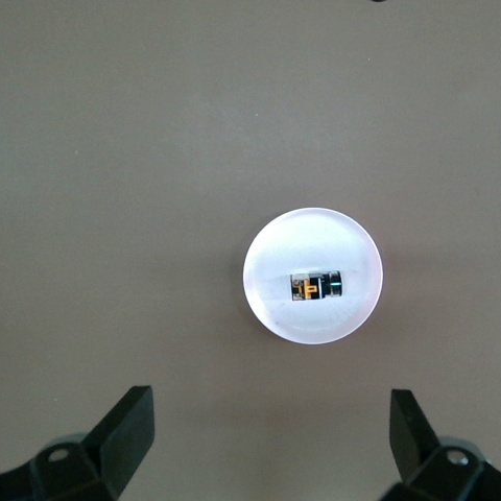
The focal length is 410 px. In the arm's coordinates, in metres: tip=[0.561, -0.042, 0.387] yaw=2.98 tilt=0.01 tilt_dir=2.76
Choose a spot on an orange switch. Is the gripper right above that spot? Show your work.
Orange switch: at (316, 285)
Where the gripper would land: (288, 262)
Offset right in the picture ≈ 0.037 m
Offset up in the picture ≈ -0.026 m
Picture right, in the arm's axes = (cos(yaw), sin(yaw)) = (cos(2.98), sin(2.98)) = (-0.987, 0.161)
Picture up, in the arm's axes = (-sin(yaw), cos(yaw)) = (-0.161, -0.987)
Move = offset right * picture right + offset up * picture up = 0.037 * (-0.987, 0.161) + (-0.026) * (-0.161, -0.987) = (-0.032, 0.032) m
Goal = tip + move = (0.561, -0.042) + (-0.032, 0.032) = (0.529, -0.010) m
Distance to move = sqrt((-0.032)^2 + 0.032^2) = 0.045 m
Lined up (within 0.02 m)? 0.045 >= 0.02, so no
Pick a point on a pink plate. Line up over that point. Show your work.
Pink plate: at (278, 312)
Where the gripper would land: (288, 262)
Offset right in the picture ≈ -0.015 m
Offset up in the picture ≈ -0.069 m
Picture right, in the arm's axes = (cos(yaw), sin(yaw)) = (cos(2.98), sin(2.98)) = (-0.987, 0.161)
Picture up, in the arm's axes = (-sin(yaw), cos(yaw)) = (-0.161, -0.987)
Move = offset right * picture right + offset up * picture up = -0.015 * (-0.987, 0.161) + (-0.069) * (-0.161, -0.987) = (0.026, 0.066) m
Goal = tip + move = (0.561, -0.042) + (0.026, 0.066) = (0.587, 0.024) m
Distance to move = sqrt(0.026^2 + 0.066^2) = 0.071 m
Already lined up (within 0.02 m)? 0.071 >= 0.02, so no
